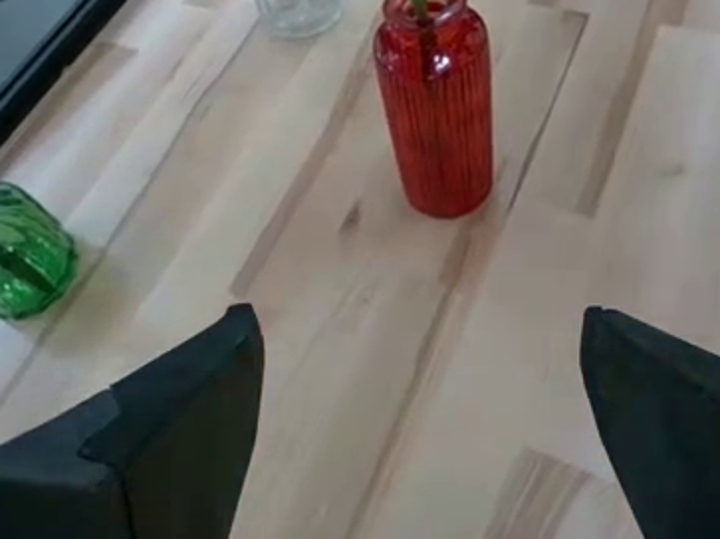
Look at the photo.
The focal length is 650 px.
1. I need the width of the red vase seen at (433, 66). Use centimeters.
approximately 5.0 centimeters
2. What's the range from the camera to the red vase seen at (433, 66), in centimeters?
approximately 27.5 centimeters
